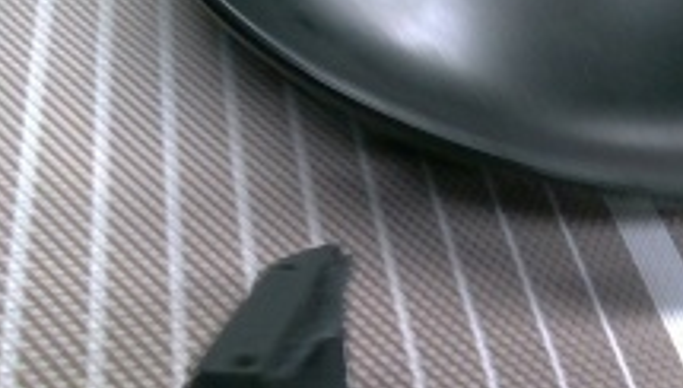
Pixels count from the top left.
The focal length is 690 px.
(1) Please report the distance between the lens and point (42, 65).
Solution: 16.4 centimetres, roughly.
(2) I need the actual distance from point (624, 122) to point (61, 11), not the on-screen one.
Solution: It's about 13.2 centimetres.
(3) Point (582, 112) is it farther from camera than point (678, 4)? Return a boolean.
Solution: False
